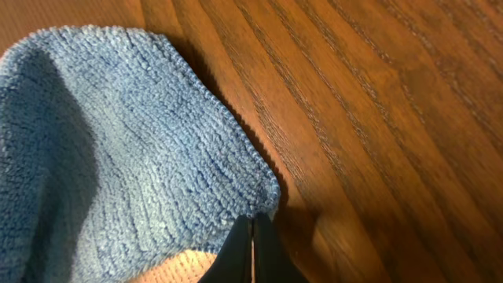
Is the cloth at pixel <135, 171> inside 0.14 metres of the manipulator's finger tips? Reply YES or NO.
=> YES
